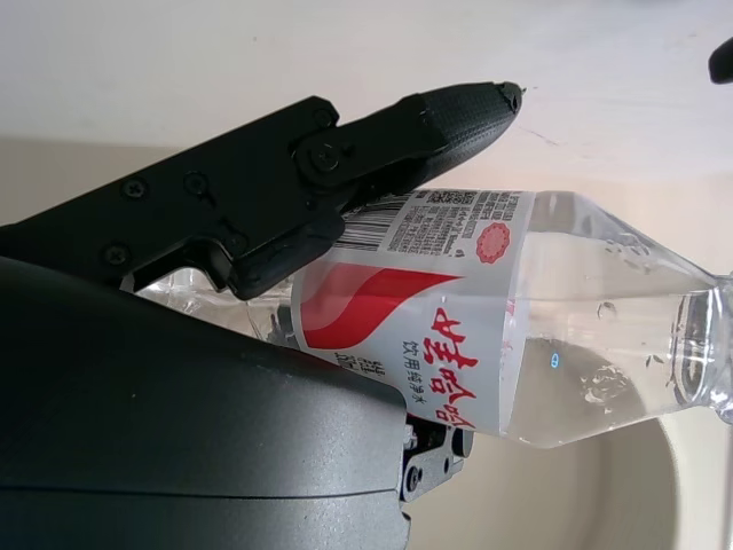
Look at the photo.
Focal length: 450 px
Prompt: How far does the point at x=706, y=60 sit from the point at x=29, y=240? Measure in cm.
Response: Approx. 34.8 centimeters

Prompt: What is the direct line distance between the point at x=637, y=71 and the point at x=605, y=25? Measure in cm.
Response: Approx. 7.9 centimeters

Prompt: Depth of the point at x=605, y=25 from the viewer? Measure in cm.
Response: Approx. 22.8 centimeters

Prompt: distance from camera to the point at x=617, y=34? Measure in cm.
Response: Approx. 23.8 centimeters

